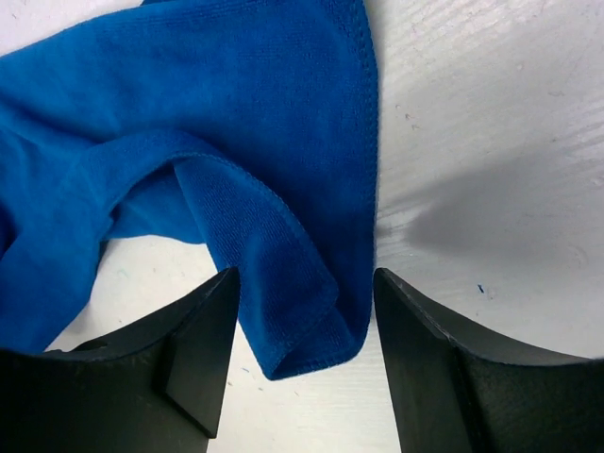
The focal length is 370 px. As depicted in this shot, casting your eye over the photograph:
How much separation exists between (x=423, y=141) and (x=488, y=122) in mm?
23

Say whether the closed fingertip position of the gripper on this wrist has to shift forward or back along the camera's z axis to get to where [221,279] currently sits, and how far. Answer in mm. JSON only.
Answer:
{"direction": "back", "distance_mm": 22}

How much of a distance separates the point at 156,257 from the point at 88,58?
0.424ft

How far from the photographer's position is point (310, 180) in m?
0.167

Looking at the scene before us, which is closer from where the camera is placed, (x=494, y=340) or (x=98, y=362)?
(x=98, y=362)

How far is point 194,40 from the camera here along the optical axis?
158mm

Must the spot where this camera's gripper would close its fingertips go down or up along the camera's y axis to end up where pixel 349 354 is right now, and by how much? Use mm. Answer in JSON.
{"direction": "down", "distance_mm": 38}

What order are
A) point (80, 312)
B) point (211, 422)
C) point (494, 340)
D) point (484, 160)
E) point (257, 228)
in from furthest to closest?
point (80, 312), point (257, 228), point (484, 160), point (211, 422), point (494, 340)

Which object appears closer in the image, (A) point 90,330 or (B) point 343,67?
(B) point 343,67

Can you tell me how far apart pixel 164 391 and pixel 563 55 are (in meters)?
0.138

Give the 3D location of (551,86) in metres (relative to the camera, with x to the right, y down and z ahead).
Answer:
(0.075, -0.045, 0.113)

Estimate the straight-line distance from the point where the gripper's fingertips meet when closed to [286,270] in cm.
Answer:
1.2

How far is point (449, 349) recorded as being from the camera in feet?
0.234

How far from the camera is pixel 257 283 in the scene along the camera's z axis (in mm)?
157

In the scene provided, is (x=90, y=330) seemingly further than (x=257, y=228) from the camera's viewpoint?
Yes

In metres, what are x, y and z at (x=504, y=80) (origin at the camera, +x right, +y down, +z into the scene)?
(0.063, -0.049, 0.118)

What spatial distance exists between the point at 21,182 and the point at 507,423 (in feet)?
1.182

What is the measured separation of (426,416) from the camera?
3.31 inches

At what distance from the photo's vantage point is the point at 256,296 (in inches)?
6.16

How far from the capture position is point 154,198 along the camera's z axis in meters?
0.199

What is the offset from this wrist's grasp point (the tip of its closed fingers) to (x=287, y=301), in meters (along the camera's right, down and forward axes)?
(-0.008, 0.011, 0.005)

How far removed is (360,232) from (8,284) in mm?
360

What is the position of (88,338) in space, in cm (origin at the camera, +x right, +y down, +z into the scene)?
(-23.5, 11.3, 39.1)

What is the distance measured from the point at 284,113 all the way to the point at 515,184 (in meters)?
0.095

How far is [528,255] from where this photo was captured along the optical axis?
13.9 cm

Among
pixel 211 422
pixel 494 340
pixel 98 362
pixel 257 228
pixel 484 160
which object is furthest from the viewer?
pixel 257 228

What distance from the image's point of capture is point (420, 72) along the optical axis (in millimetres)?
129
